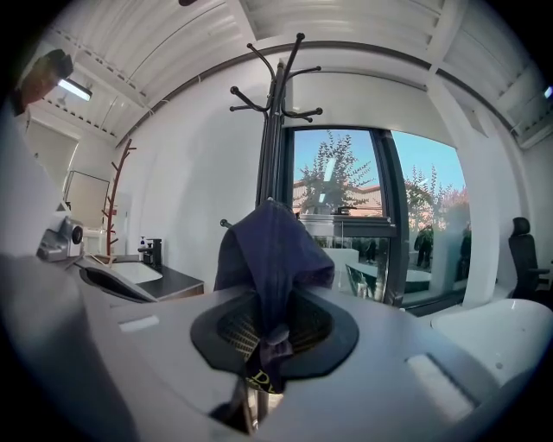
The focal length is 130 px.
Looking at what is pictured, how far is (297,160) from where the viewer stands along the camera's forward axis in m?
0.854

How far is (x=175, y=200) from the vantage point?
68.4 centimetres

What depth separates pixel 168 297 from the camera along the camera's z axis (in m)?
0.367

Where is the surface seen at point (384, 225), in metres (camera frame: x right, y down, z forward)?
(0.636, 0.039, 0.654)

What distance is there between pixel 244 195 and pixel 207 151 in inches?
15.99

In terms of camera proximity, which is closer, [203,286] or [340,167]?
[203,286]

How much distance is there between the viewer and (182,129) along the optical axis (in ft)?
2.595

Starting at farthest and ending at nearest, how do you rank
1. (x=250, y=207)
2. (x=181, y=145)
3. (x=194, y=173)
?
(x=181, y=145), (x=194, y=173), (x=250, y=207)

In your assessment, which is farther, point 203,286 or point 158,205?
point 158,205

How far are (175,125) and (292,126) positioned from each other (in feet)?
3.415

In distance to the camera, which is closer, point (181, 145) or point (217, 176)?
point (217, 176)

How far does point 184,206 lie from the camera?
657mm

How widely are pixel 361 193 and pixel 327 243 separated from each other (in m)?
0.391

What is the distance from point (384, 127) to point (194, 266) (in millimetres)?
1442

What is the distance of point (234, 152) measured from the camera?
616mm

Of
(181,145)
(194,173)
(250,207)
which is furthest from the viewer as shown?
(181,145)

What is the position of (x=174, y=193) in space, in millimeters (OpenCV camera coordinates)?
(-657, -162, 694)

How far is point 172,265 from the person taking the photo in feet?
2.087

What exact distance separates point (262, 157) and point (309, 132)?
821 millimetres

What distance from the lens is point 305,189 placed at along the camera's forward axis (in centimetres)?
82.0

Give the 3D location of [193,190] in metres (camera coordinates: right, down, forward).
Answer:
(-0.476, -0.163, 0.652)

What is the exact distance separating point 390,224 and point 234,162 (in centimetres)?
94.4

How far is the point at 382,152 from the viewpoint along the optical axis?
0.698 meters
